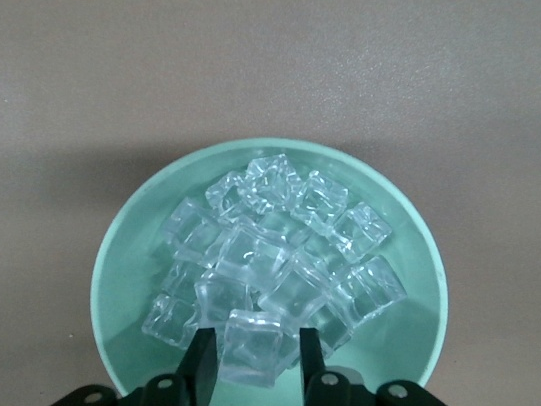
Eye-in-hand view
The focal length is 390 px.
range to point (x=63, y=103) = 7 inches
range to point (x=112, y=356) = 6 inches
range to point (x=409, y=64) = 7 inches
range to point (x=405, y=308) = 6 inches
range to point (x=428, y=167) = 7 inches
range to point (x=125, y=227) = 6 inches
